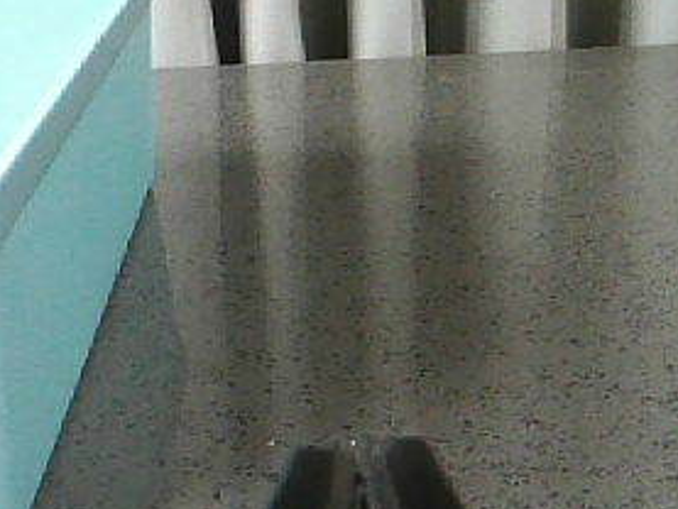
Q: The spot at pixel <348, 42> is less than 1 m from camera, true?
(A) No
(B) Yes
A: (B)
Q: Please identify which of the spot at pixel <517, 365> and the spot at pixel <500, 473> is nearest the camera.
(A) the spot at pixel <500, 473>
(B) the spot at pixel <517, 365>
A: (A)
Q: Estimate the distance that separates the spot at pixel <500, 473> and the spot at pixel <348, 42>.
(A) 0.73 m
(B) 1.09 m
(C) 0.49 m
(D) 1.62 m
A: (C)
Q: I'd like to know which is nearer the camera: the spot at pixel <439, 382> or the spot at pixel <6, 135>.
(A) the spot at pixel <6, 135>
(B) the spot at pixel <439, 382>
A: (B)
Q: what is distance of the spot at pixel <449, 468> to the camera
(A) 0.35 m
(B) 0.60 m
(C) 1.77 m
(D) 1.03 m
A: (A)
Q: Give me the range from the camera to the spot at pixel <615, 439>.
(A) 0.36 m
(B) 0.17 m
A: (A)
